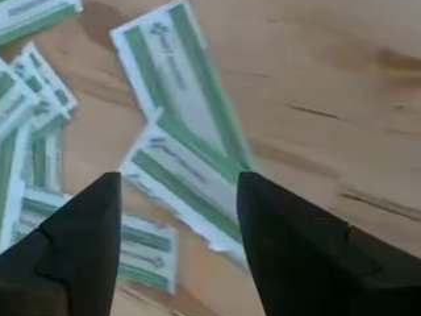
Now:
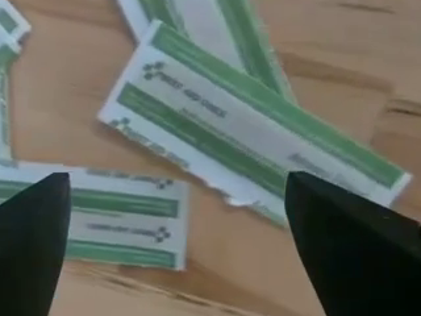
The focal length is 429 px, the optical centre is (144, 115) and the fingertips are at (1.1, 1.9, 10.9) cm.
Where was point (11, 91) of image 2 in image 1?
[63, 145]
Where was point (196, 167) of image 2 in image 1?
[185, 217]
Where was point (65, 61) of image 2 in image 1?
[98, 128]
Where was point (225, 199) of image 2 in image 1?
[207, 244]
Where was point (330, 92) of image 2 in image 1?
[290, 174]
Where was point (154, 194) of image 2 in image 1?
[154, 232]
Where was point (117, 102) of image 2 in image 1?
[132, 161]
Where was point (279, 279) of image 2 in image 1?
[246, 314]
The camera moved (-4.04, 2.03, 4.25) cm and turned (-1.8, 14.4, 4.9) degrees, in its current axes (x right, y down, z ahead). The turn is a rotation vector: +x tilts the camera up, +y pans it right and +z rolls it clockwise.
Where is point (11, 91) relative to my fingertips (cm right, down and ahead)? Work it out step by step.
Match in image 1: (63, 145)
Lens distortion: small
Without the rotation = (63, 145) rotated by (1.8, -14.4, -4.9) degrees = (-54, 146)
Parallax in x = -54 − 11 = -65 px
Pixels from centre = -54 − 144 = -198 px
Depth = (focal length × move right − pixels from centre × move ahead) ÷ parallax = (429 × (-4.04) − (-198) × 4.25) ÷ (-65) = (-1733.16 − (-841.5)) ÷ (-65) = -891.66 ÷ (-65) = 13.7 cm
Right of the camera = (x − centre x) × depth ÷ focal length = (11 − 144) × 13.7 ÷ 429 = -4.2 cm
Down from the camera = (y − centre y) × depth ÷ focal length = (91 − 115) × 13.7 ÷ 429 = -0.8 cm
Offset = (right, down, depth) − fingertips = (-4.2, -0.8, 13.7) − (1.1, 1.9, 10.9) = (-5.3, -2.7, 2.8) cm
Between the fingers? no
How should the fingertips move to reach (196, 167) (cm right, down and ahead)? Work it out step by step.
Match in image 1: (185, 217)
Lens distortion: small
Without the rotation = (185, 217) rotated by (1.8, -14.4, -4.9) degrees = (85, 204)
Parallax in x = 85 − 196 = -111 px
Pixels from centre = 85 − 144 = -59 px
Depth = (focal length × move right − pixels from centre × move ahead) ÷ parallax = (429 × (-4.04) − (-59) × 4.25) ÷ (-111) = (-1733.16 − (-250.75)) ÷ (-111) = -1482.41 ÷ (-111) = 13.4 cm
Right of the camera = (x − centre x) × depth ÷ focal length = (196 − 144) × 13.4 ÷ 429 = 1.6 cm
Down from the camera = (y − centre y) × depth ÷ focal length = (167 − 115) × 13.4 ÷ 429 = 1.6 cm
Offset = (right, down, depth) − fingertips = (1.6, 1.6, 13.4) − (1.1, 1.9, 10.9) = (0.5, -0.3, 2.5) cm
Between the fingers? no
